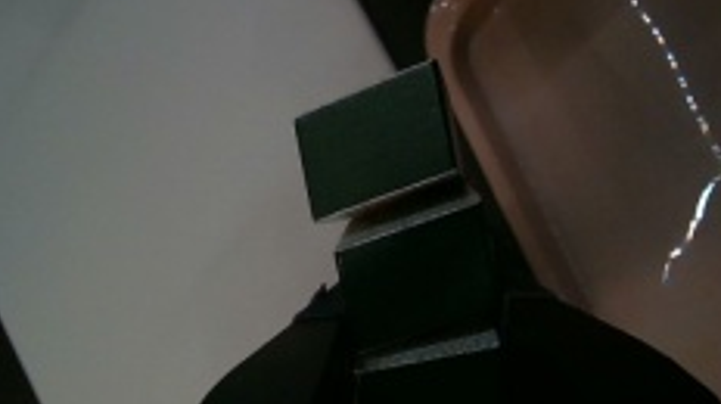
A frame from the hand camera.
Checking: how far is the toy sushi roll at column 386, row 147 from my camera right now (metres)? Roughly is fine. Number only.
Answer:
0.11
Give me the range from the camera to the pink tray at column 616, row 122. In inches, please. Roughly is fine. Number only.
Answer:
8
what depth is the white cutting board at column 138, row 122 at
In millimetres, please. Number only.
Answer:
271
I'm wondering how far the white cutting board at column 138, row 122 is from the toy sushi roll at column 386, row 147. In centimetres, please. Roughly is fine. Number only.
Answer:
22
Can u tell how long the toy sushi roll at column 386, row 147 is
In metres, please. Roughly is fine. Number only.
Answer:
0.04
